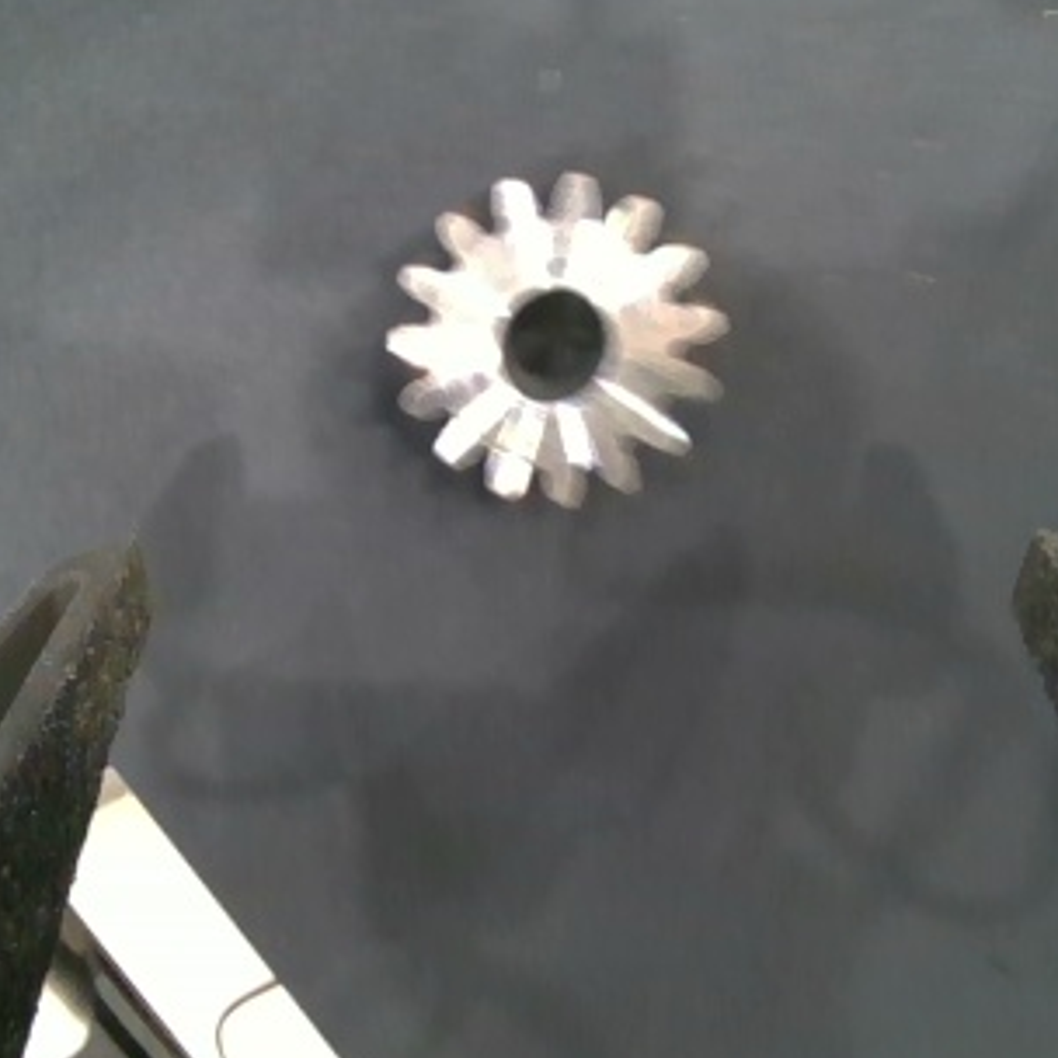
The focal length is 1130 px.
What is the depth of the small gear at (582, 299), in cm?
14.6
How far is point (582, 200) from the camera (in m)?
0.143
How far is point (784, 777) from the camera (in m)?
0.196
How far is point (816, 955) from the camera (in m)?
0.209
